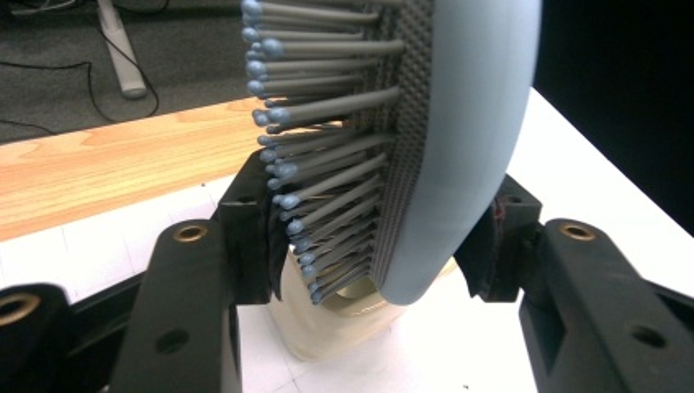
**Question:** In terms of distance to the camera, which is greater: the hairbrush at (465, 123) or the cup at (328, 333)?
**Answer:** The cup is the more distant one.

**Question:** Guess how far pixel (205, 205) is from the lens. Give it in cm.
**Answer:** Roughly 25.7 cm from the viewpoint.

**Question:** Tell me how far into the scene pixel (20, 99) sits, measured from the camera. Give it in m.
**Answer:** 1.059 m from the camera.

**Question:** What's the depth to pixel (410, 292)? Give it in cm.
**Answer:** Close to 10.0 cm.

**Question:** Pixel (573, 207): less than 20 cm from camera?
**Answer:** No

